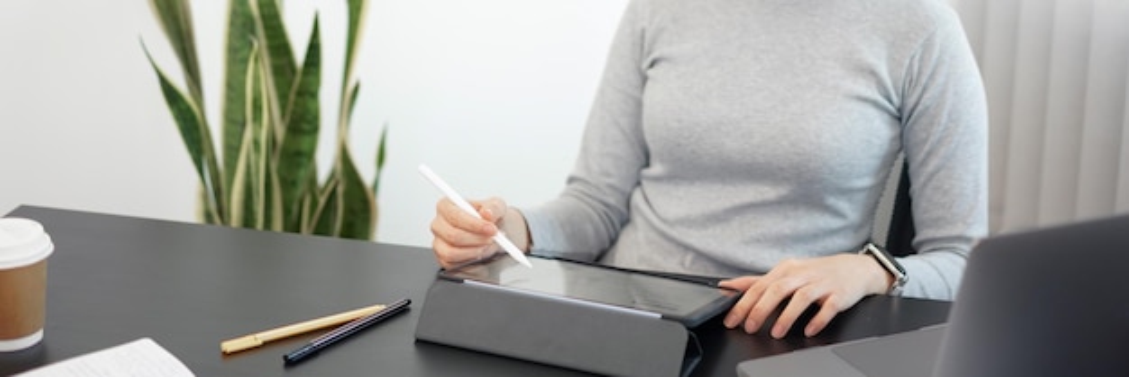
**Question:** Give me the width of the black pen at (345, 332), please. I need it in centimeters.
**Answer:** roughly 1.0 cm

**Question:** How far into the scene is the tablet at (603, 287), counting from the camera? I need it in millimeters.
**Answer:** roughly 1489 mm

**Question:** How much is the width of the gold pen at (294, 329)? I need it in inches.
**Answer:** roughly 0.3 in

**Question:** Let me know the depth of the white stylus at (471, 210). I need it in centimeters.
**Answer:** roughly 164.9 cm

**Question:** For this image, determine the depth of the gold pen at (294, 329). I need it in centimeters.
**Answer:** roughly 147.4 cm

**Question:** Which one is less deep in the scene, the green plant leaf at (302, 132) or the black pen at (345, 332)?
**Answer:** the black pen

